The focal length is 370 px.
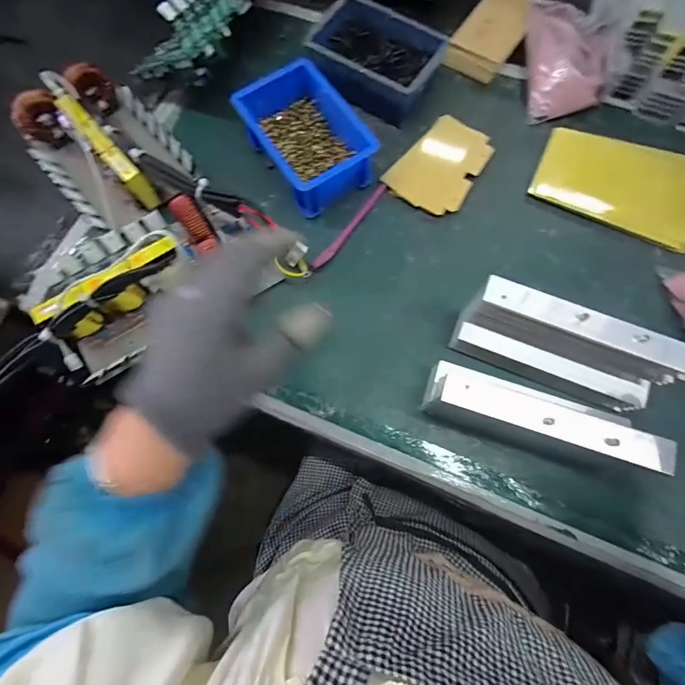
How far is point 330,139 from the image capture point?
43.0cm

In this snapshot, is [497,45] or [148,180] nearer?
[148,180]

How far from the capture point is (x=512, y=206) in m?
0.411

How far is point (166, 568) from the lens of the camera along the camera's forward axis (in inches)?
8.44

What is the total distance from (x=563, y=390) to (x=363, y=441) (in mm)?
193

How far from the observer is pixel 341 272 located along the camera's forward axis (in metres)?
0.408

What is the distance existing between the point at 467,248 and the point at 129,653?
1.353 feet

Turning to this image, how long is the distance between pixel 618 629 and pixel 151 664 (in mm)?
875

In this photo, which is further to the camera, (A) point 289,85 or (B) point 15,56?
(B) point 15,56

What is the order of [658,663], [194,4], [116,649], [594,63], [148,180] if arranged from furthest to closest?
[194,4]
[594,63]
[148,180]
[658,663]
[116,649]

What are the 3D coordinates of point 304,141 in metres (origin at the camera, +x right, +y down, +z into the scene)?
(-0.045, -0.235, 0.431)

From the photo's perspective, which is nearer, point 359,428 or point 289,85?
point 359,428

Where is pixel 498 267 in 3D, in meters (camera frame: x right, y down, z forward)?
(0.162, -0.078, 0.385)

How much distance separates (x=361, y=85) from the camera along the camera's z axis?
431mm

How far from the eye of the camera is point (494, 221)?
406 millimetres

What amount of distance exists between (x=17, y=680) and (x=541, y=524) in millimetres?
367

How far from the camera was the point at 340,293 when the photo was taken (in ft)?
1.328

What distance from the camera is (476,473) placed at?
13.28 inches

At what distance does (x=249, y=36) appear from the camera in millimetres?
481

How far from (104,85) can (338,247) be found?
1.129ft

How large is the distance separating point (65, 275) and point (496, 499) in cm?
47.9

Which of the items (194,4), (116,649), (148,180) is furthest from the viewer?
(194,4)

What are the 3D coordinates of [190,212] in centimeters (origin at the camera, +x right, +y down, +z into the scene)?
(-14.7, -12.5, 35.6)
